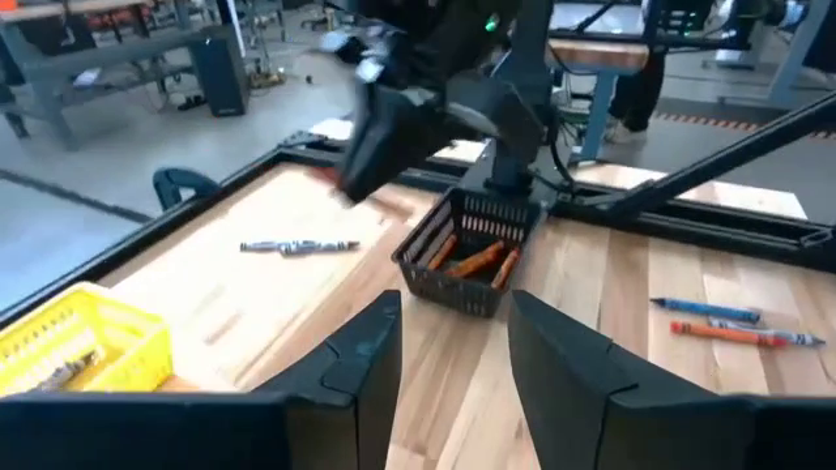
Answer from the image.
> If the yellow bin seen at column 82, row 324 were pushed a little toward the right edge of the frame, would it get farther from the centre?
No
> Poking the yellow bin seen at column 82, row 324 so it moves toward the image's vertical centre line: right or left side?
Left
